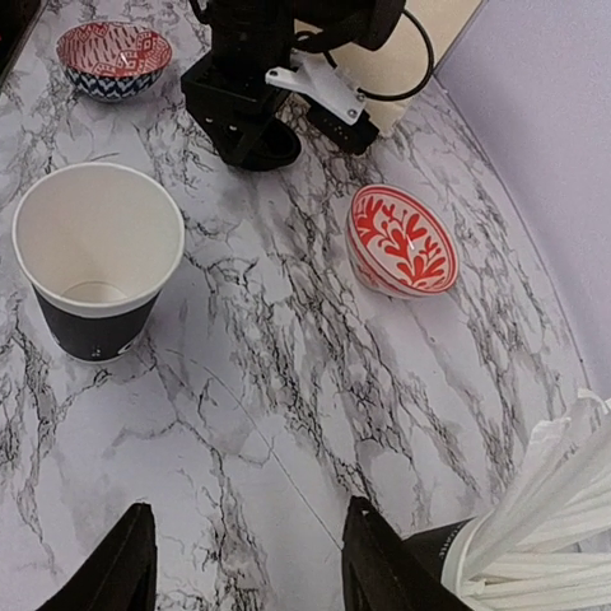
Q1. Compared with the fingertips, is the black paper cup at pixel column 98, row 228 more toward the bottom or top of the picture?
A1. The black paper cup at pixel column 98, row 228 is nearer the top of the picture than the fingertips.

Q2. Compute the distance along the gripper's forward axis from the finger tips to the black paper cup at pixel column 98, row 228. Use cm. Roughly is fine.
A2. 19 cm more.

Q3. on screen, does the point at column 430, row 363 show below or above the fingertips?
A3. The point at column 430, row 363 appears above the fingertips in the photo.

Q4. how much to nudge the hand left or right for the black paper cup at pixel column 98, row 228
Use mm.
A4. Probably 91 mm to the left.

